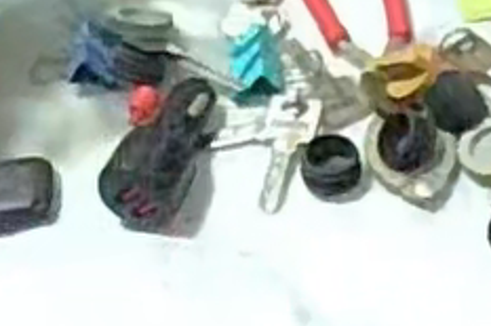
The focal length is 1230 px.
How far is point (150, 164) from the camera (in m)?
0.485
